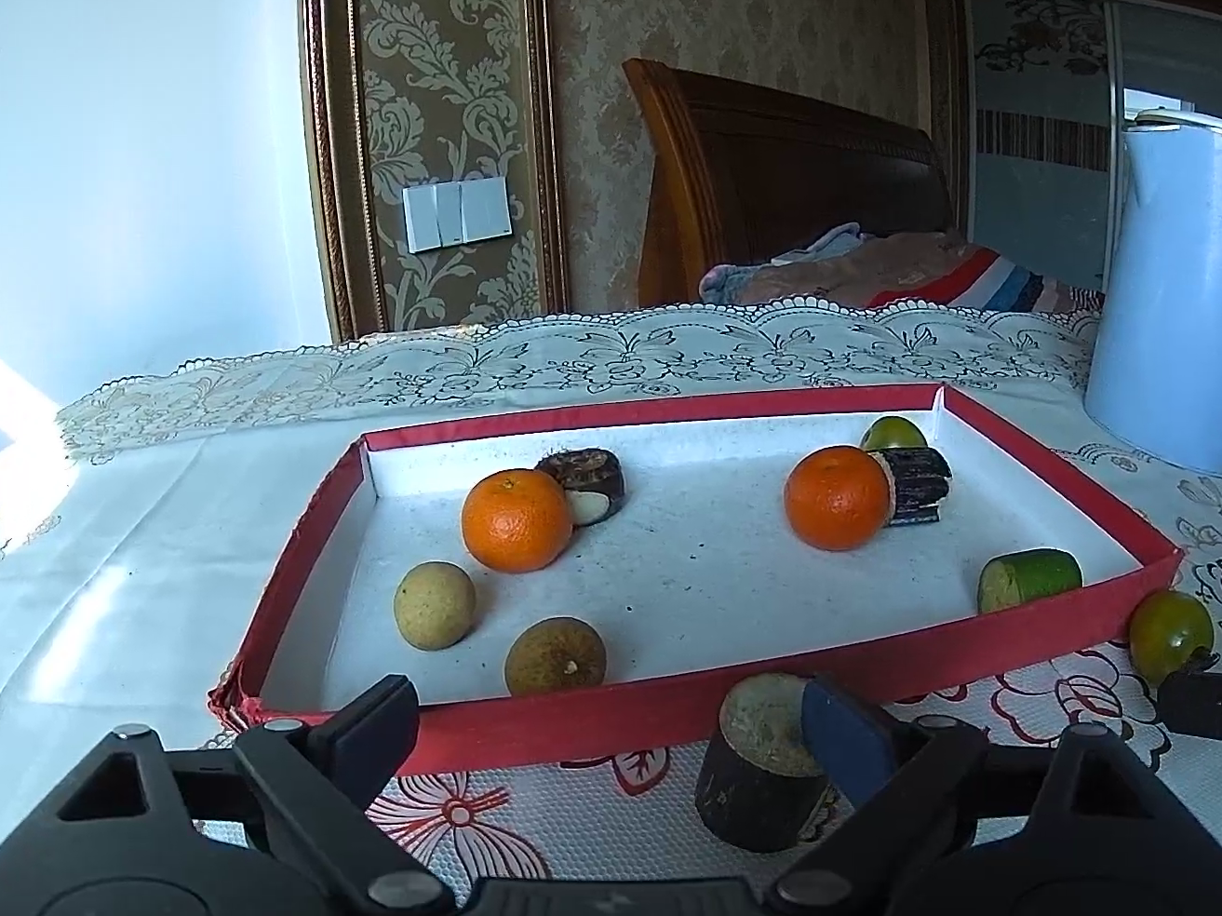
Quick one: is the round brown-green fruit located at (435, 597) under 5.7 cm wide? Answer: Yes
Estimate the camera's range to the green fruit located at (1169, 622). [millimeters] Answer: It's 181 mm away.
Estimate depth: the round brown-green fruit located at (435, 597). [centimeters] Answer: Depth: 22.3 cm.
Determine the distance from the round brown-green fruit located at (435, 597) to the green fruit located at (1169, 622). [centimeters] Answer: Around 25.4 cm.
